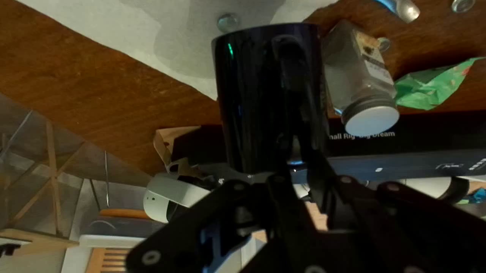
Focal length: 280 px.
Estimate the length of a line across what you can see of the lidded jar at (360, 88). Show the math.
Actual size ≈ 11.0 cm
Edge pixels: (338, 23), (376, 134)
Size in pixels = √((376 − 338)² + (134 − 23)²) = 117 px
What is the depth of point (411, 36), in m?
0.282
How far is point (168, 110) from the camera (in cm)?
37.0
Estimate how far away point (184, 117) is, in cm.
38.6
